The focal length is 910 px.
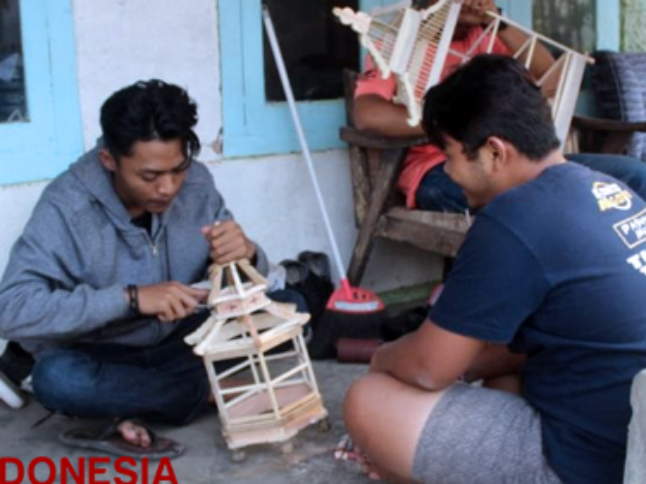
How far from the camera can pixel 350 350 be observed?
3110 millimetres

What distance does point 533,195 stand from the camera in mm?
1766

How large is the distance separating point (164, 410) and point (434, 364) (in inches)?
39.2

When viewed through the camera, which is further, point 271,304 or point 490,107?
point 271,304

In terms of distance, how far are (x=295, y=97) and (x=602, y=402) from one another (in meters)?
2.01

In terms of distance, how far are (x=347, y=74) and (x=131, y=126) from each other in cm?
135

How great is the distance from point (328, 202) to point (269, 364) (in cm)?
77

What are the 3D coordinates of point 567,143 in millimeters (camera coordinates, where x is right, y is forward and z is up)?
(1065, 3918, 427)

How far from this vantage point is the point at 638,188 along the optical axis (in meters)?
3.24

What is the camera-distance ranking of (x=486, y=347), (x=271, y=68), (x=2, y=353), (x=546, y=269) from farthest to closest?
(x=271, y=68)
(x=2, y=353)
(x=486, y=347)
(x=546, y=269)

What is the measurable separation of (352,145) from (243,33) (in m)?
0.59

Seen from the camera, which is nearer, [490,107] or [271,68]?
[490,107]

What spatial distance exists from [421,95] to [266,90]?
682 millimetres

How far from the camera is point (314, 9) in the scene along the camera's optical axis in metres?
3.51

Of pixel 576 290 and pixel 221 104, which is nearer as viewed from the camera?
pixel 576 290

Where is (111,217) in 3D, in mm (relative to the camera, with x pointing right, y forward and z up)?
(-581, 2520, 67)

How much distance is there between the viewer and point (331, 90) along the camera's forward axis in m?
3.61

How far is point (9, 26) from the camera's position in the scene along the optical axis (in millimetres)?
2836

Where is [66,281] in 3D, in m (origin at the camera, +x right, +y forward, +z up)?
(-0.69, 2.47, -0.11)

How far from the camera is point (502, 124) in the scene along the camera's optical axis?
1.85m

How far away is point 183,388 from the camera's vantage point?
2.58m

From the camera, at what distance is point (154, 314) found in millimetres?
2424

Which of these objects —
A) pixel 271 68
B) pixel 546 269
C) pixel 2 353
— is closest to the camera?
pixel 546 269
